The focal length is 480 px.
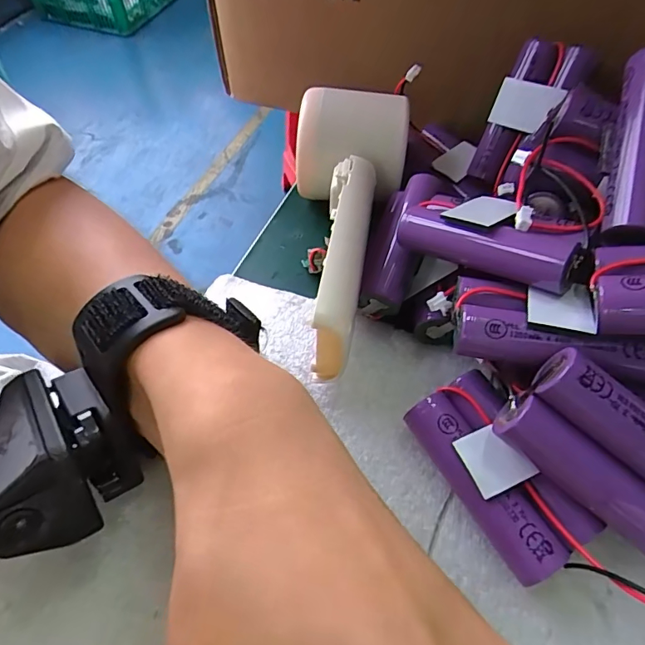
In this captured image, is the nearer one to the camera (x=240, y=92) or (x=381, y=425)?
(x=381, y=425)

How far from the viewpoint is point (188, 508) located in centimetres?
11.1

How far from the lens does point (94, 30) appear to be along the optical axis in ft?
6.16

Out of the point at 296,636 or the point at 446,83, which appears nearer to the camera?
the point at 296,636

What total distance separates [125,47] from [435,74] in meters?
1.92

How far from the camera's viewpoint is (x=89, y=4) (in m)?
1.81

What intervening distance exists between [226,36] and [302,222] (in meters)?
0.14

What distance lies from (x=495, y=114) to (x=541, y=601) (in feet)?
0.68

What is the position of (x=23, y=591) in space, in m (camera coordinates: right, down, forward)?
(-0.100, 0.090, 0.160)

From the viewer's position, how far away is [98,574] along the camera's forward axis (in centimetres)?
16.1

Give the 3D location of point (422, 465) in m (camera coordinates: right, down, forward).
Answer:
(0.038, 0.054, 0.179)

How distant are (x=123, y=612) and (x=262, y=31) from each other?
301 mm

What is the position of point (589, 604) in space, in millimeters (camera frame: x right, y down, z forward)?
(87, 92, 156)

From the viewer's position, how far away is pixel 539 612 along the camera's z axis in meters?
0.15

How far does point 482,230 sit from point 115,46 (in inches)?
86.73

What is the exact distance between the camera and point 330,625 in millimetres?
93

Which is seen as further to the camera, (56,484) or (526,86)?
(526,86)

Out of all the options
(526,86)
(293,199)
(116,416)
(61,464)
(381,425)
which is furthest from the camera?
(293,199)

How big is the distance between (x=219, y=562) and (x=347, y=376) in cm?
10.8

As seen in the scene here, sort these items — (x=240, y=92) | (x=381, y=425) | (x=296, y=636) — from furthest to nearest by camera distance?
1. (x=240, y=92)
2. (x=381, y=425)
3. (x=296, y=636)

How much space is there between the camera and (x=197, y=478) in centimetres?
11.3

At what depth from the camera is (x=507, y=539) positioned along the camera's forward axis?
0.15 metres

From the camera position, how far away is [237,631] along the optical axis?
9.5 cm
